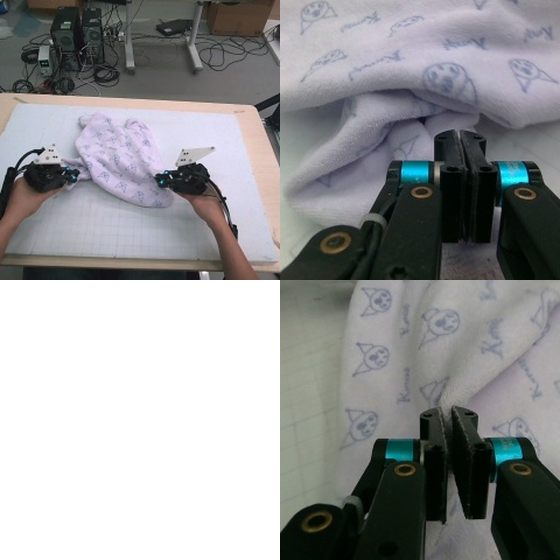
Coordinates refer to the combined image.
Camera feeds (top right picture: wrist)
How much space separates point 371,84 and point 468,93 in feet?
0.148

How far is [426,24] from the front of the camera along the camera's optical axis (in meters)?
0.128

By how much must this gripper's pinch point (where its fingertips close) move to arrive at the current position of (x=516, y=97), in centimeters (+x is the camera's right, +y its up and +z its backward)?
(3.0, 2.8, -0.5)

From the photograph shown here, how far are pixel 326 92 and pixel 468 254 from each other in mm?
111

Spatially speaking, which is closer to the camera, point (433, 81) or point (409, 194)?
point (409, 194)

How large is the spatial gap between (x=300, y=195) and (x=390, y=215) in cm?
7.5

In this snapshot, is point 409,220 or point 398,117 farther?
point 398,117

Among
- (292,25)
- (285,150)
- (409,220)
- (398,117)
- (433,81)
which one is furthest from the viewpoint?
(285,150)

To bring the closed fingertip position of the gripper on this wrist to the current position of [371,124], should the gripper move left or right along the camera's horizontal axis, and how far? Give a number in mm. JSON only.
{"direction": "left", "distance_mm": 39}

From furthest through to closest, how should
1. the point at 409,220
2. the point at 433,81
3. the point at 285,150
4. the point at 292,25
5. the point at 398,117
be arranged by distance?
the point at 285,150 > the point at 292,25 > the point at 398,117 > the point at 433,81 > the point at 409,220

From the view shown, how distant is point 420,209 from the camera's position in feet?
0.215

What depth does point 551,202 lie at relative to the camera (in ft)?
0.220

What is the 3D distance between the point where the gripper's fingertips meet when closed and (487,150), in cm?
6.2

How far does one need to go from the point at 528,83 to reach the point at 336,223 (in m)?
0.116

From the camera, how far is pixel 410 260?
0.165 feet

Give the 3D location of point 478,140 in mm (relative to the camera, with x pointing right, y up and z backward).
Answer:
(24, 0, -101)

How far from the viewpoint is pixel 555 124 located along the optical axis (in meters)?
0.174

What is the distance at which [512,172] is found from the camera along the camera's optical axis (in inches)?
3.31

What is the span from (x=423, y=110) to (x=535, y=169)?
0.070 m

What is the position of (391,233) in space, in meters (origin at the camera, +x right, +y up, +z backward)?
(-0.006, -0.021, -0.058)

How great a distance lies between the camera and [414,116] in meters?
0.137

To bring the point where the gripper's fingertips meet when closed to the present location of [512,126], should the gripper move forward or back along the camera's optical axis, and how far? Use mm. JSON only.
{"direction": "forward", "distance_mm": 18}

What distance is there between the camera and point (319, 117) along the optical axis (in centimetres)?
19.0

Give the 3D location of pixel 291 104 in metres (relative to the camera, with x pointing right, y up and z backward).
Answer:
(-0.065, 0.018, -0.131)

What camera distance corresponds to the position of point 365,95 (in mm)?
127

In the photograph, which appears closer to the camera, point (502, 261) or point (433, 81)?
point (502, 261)

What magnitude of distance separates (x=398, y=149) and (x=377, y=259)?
0.303 ft
